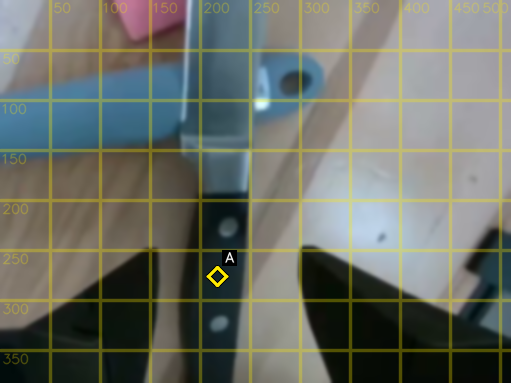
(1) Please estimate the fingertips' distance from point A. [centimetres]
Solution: 0.9
